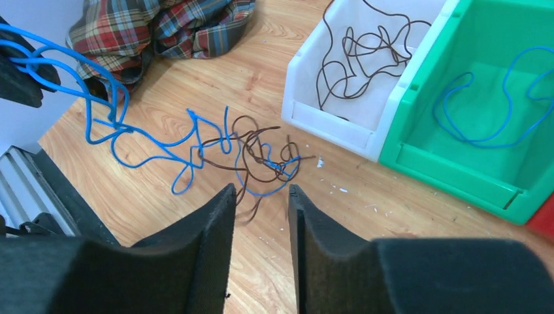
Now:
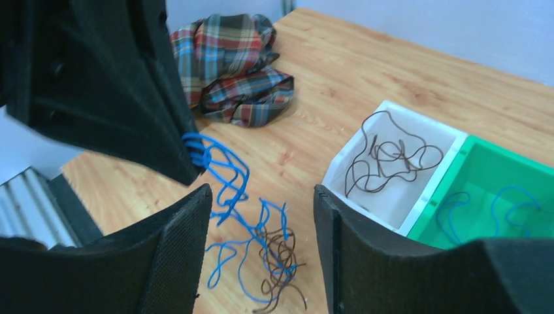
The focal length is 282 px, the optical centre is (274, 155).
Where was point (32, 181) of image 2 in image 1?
[16, 159]
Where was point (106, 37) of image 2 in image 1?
moved
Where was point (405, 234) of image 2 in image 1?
[383, 138]
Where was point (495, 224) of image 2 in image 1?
[508, 104]
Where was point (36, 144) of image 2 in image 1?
[8, 121]
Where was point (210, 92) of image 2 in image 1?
[159, 25]
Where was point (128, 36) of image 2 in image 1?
moved
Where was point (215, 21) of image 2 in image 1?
out of view
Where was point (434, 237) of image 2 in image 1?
[430, 134]
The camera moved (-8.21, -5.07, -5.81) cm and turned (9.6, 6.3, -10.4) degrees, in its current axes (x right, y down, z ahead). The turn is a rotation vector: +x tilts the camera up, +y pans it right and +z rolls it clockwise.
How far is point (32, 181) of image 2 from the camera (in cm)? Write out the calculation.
Match in image 1: (16, 159)
Lens distortion: small
Without the rotation = (16, 159) rotated by (-9.6, -6.3, 10.4) degrees = (-49, 154)
Shift in x = -49 - 32 = -81 px
Pixels from centre = -49 - 274 = -323 px
Depth = (focal length * move right - pixels from centre * move ahead) / shift = (282 * (-8.21) - (-323) * (-5.81)) / (-81) = (-2315.22 - 1876.63) / (-81) = -4191.85 / (-81) = 51.8 cm
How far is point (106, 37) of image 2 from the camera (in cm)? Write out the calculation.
Match in image 1: it moved, so can't triangulate
Estimated depth: about 9.3 cm
